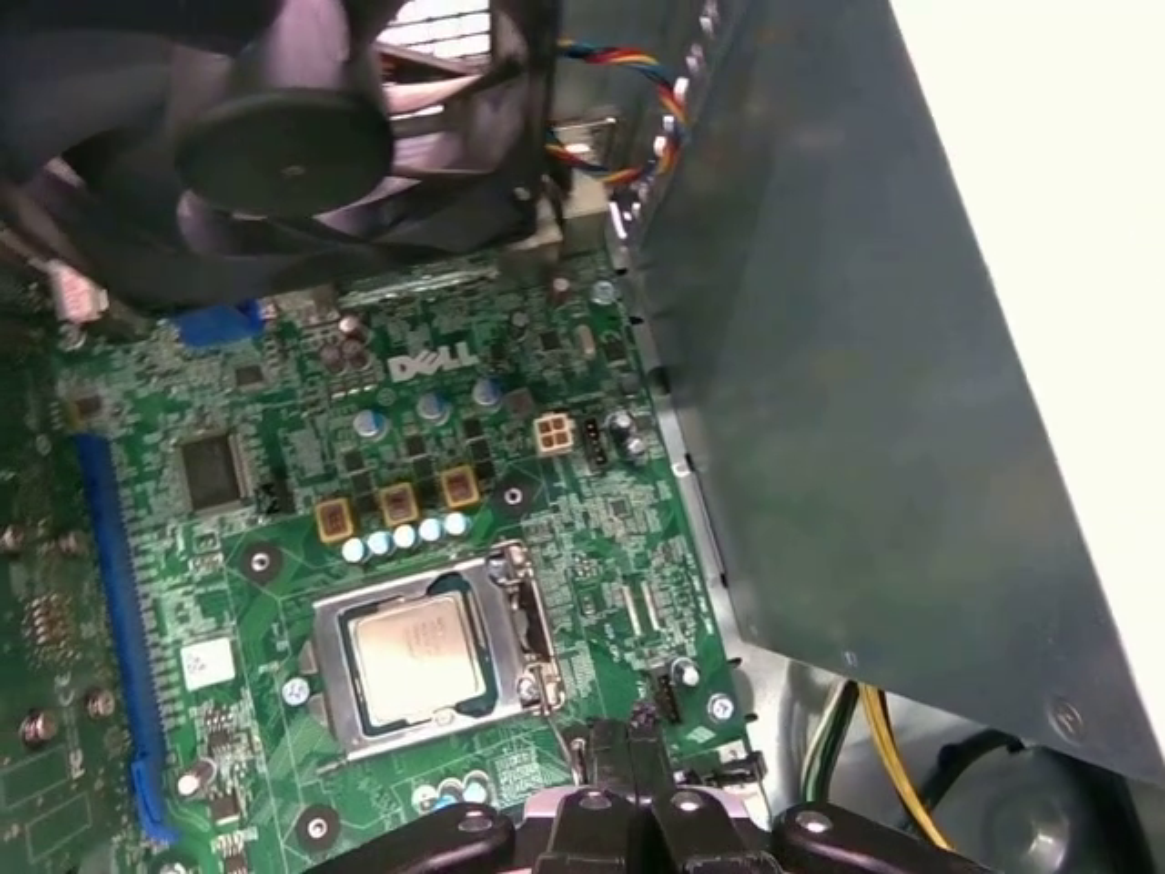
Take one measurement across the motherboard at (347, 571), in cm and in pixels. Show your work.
Actual size ≈ 16.6 cm
Opposite edges: (80, 628), (681, 500)
Size in the image = sqrt((681 - 80)^2 + (628 - 500)^2) = 614 px
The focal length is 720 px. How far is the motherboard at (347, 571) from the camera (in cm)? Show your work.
Distance from the camera = focal length * actual size / size in the image = 720 * 16.6 / 614 = 19.5 cm
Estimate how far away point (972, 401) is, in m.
0.10
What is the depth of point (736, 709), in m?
0.21
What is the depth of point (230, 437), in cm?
21.0
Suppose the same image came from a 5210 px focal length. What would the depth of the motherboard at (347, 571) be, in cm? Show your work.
Distance from the camera = focal length * actual size / size in the image = 5210 * 16.6 / 614 = 140.9 cm
